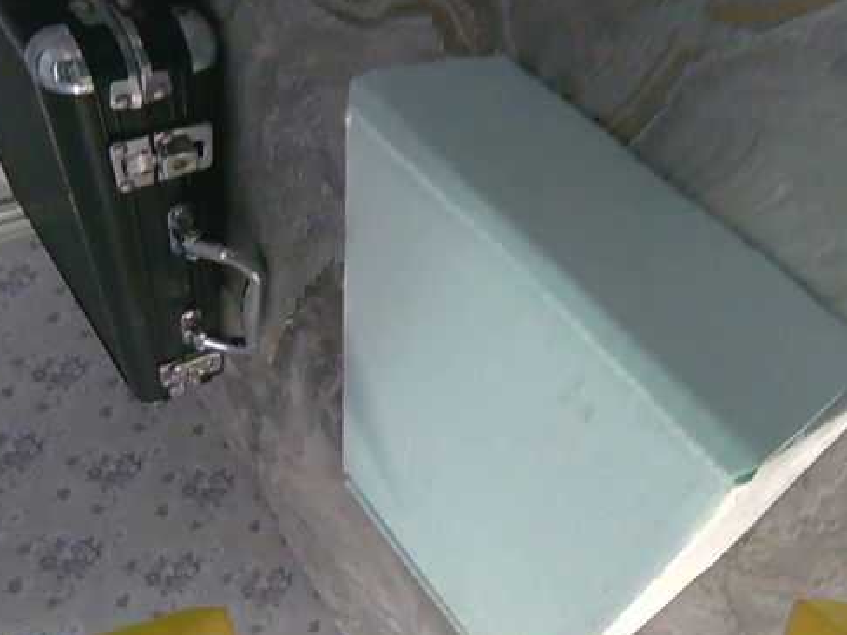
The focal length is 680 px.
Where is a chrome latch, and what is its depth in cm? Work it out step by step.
Location: (160, 157)
Endpoints: (114, 169), (211, 145)
Span in the image = sqrt((211 - 114)^2 + (169 - 145)^2) = 100 px
True span: about 3.9 cm
Depth = focal length * true span / span in the image = 680 * 3.9 / 100 = 26.5 cm
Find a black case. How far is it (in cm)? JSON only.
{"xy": [91, 68], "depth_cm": 23.0}
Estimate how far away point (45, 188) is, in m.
0.336
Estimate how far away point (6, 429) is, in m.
0.633
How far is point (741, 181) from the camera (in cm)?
12.1
